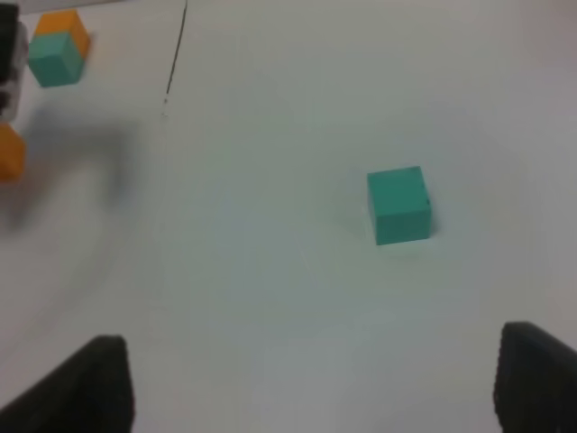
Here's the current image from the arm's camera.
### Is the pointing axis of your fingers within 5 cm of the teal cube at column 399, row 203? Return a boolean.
false

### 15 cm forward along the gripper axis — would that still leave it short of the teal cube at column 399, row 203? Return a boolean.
true

